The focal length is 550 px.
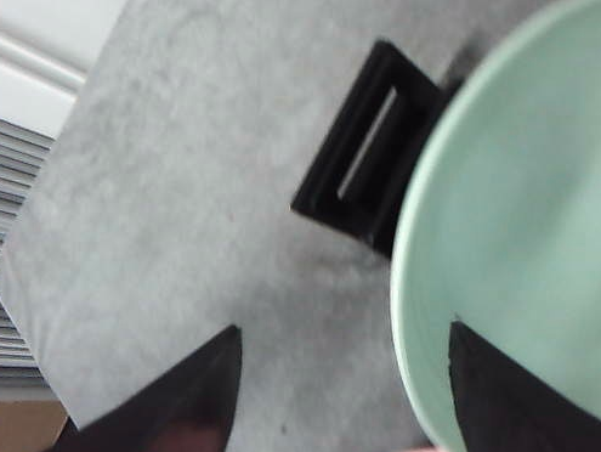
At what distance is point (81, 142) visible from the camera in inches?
26.17

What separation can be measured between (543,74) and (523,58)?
1.9 centimetres

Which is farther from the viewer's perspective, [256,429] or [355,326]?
[256,429]

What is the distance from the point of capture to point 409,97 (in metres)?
0.344

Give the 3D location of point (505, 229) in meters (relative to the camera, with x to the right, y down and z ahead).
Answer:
(0.085, 0.001, 0.222)

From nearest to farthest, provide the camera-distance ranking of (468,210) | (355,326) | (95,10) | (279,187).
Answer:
1. (468,210)
2. (355,326)
3. (279,187)
4. (95,10)

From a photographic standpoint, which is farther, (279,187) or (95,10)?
(95,10)

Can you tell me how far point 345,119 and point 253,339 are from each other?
0.199 meters

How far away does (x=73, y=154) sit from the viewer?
0.671 meters

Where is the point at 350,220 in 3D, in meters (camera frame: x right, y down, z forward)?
(0.033, -0.004, 0.358)

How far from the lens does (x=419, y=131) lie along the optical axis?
1.165ft

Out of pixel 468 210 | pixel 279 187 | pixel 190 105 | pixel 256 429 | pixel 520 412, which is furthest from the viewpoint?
pixel 190 105

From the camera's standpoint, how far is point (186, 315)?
49.2 cm

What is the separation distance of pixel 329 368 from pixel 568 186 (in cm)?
22.0

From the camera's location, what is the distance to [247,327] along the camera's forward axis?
445mm

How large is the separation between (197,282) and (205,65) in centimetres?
22.0

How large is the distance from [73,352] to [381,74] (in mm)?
437

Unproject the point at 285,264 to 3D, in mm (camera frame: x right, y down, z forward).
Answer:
(-11, 30, 434)

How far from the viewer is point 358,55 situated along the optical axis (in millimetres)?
435

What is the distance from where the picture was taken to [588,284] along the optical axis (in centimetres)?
24.4

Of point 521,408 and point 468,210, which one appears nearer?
point 521,408

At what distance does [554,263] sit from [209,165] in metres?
0.349

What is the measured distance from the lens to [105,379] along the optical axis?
1.773 ft
